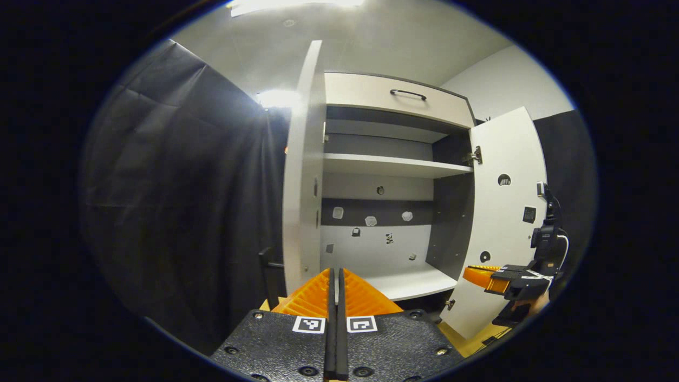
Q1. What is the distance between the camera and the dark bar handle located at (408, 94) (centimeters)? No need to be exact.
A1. Somewhere near 40 centimeters.

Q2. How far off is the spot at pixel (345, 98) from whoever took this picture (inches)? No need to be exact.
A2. Estimated at 15 inches.

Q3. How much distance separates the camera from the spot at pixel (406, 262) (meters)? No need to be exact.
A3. 0.69 meters from the camera.

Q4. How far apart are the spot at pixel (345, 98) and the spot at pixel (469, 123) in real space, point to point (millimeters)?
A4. ~420 millimeters

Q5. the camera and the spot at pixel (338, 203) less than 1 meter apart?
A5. yep

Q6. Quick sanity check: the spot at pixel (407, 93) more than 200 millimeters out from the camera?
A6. yep

